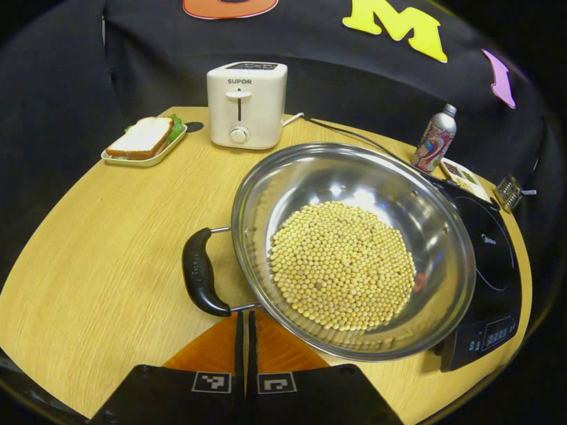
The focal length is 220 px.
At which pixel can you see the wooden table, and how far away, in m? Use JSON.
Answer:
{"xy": [109, 246], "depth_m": 0.196}

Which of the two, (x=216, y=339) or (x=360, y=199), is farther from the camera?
(x=360, y=199)

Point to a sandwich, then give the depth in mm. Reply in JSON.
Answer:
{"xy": [146, 140], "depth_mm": 294}

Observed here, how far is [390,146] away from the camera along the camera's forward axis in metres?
0.467

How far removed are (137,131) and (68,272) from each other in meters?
0.291

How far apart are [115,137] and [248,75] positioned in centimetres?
54.9

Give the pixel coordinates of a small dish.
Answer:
(464, 177)

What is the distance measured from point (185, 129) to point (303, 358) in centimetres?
42.2

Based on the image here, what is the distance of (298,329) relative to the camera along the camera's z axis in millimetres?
122

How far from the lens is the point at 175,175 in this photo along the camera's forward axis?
0.294 metres

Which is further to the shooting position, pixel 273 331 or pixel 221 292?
pixel 221 292

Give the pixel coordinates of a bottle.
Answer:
[434,140]

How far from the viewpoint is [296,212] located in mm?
261

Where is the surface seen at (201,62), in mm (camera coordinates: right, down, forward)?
(-205, -483, 446)

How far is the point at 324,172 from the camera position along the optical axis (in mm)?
274

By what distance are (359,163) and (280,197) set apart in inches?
4.75

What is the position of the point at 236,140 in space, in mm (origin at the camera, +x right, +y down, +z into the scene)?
(-71, -130, 325)

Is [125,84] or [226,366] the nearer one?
[226,366]

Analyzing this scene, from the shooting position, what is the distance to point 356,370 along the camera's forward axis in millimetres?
67

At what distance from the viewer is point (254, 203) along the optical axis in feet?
0.679

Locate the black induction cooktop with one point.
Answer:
[491,259]

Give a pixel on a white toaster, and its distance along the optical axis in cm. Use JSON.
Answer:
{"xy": [246, 104], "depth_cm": 28.5}

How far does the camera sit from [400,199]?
27.4 centimetres
